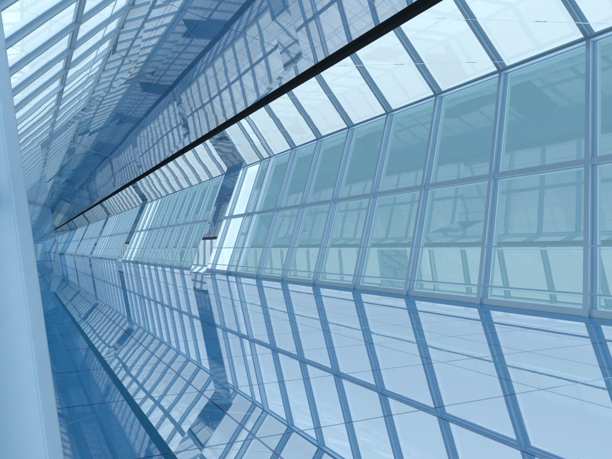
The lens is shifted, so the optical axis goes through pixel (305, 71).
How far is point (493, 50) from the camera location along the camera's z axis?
874cm

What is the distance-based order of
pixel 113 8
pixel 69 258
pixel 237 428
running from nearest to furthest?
pixel 237 428, pixel 113 8, pixel 69 258

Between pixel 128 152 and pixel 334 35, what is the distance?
1139 centimetres

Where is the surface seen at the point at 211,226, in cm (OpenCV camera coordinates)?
(-385, 630, 2057)

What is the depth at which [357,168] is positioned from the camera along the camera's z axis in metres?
42.3

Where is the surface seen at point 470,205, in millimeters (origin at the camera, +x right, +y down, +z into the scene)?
(14975, 12184, 46190)

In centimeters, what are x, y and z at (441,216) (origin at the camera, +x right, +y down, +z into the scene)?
(1190, 1268, 4430)

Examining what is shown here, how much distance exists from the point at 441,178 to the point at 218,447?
4599 centimetres

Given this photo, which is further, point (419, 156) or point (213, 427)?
point (419, 156)

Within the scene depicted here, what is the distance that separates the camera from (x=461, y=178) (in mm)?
10473

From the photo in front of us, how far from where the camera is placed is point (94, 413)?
2.79 metres

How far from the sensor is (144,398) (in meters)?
3.09

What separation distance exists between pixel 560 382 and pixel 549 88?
55.2 m

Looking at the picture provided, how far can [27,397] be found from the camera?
2.70 ft

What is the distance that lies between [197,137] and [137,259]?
88.4 ft

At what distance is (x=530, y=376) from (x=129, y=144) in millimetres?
13283

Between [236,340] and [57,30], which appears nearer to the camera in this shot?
[236,340]

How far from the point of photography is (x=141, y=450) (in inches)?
89.9

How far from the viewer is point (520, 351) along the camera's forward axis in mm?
4597

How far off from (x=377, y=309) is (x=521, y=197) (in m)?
46.0

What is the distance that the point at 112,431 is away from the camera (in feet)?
8.29

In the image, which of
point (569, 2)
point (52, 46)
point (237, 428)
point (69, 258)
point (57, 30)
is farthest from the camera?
point (69, 258)

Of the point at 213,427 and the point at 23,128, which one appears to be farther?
the point at 23,128
